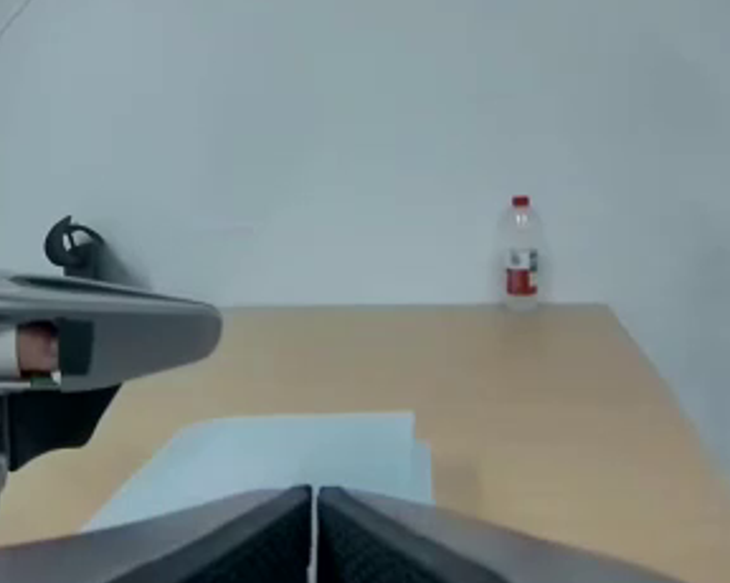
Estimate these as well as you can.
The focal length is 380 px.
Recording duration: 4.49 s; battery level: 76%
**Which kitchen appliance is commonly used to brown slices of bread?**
A toaster

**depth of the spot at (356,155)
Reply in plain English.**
The range from the camera to the spot at (356,155) is 83.3 cm.

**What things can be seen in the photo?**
A table, a bottle, white sheets, a wall, a grey mechanical part and gripper jaws

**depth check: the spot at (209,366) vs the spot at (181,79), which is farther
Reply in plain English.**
Of the spot at (209,366) and the spot at (181,79), the one with the larger depth is the spot at (181,79).

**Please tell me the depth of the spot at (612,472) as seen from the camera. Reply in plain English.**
The z-distance from the camera to the spot at (612,472) is 32.2 cm.

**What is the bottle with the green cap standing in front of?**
The cap is red; it's in front of the wall.

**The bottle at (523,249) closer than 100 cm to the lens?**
Yes

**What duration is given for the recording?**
The recording's duration is given as 4.49 s.

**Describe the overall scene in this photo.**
A light wooden table stands against a plain pale wall, with a clear plastic bottle near its back edge and white sheets lying toward the front. A grey mechanical part reaches in from the left, and the dark tips of a gripper meet at the bottom of the view.

